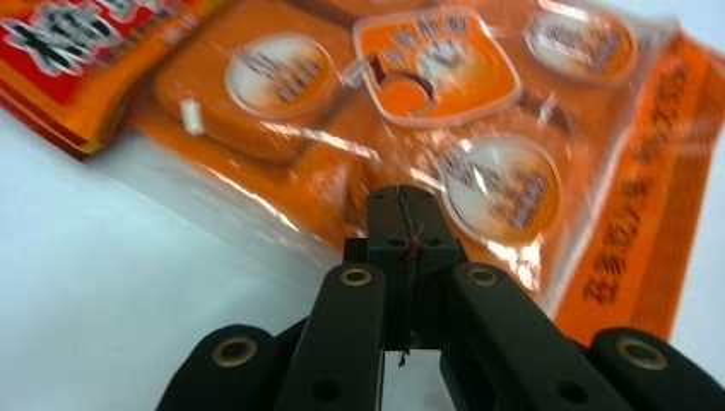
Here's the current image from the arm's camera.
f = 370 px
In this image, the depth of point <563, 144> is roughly 0.122 metres.
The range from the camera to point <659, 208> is 0.132 metres.
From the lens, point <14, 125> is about 0.135 metres away.
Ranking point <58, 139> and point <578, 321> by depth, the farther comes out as point <58, 139>.
